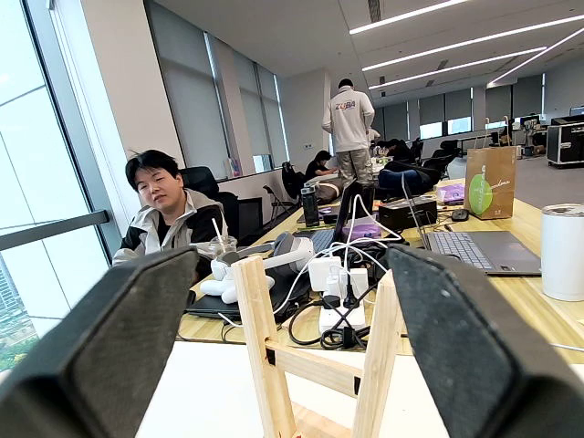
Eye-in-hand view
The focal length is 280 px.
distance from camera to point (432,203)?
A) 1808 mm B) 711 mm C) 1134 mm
C) 1134 mm
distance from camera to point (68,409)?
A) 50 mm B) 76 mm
A) 50 mm
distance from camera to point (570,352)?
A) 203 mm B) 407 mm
B) 407 mm
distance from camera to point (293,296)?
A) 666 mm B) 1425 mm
A) 666 mm
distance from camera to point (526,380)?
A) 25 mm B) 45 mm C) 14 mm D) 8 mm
B) 45 mm
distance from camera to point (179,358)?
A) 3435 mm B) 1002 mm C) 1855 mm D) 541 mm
D) 541 mm
